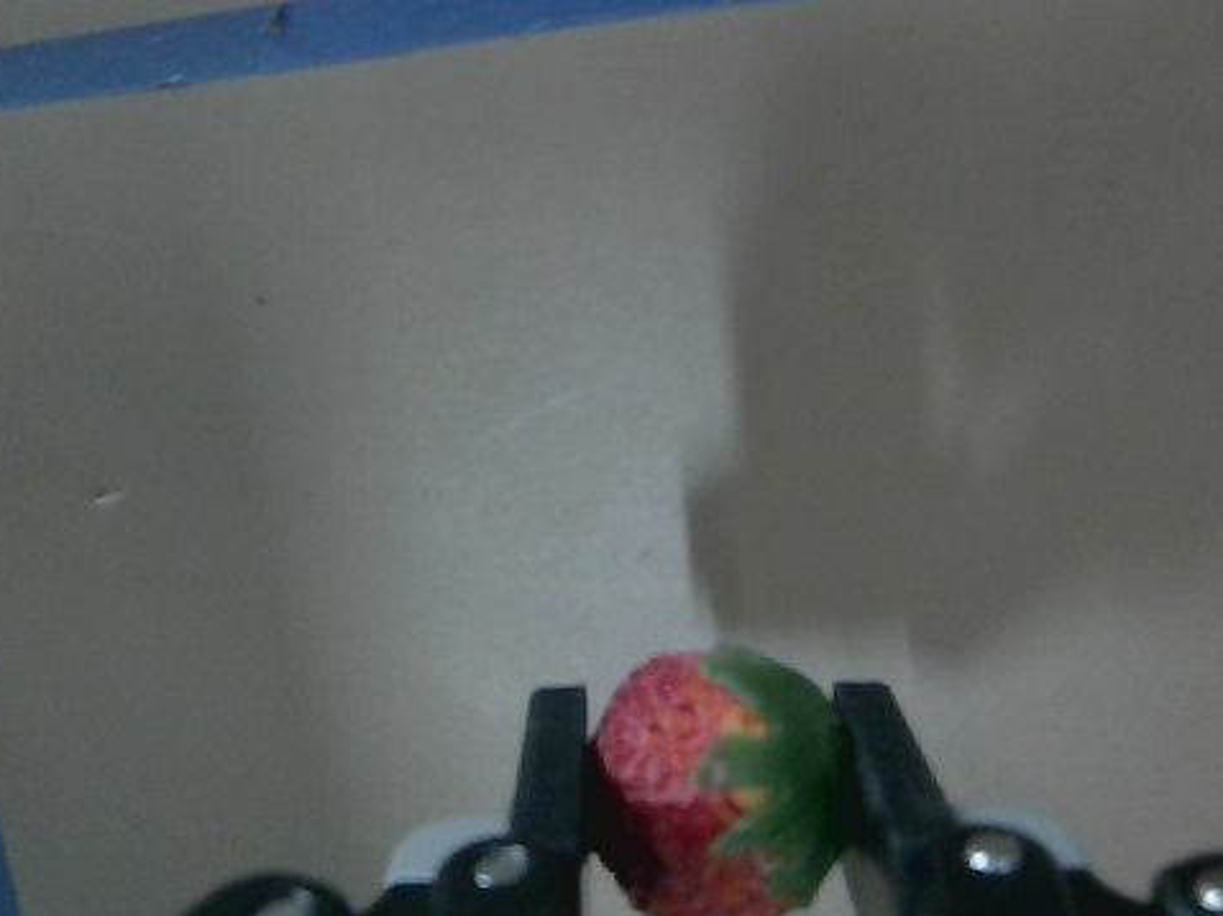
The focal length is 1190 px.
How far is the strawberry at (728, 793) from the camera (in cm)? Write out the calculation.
True size ≈ 2.7 cm
Opposite edges: (602, 793), (837, 793)
Apparent size = 837 − 602 = 235 px
Depth = focal length × true size ÷ apparent size = 1190 × 2.7 ÷ 235 = 13.7 cm
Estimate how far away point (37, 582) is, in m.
0.22
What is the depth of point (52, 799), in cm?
22.9
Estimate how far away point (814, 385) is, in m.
0.16
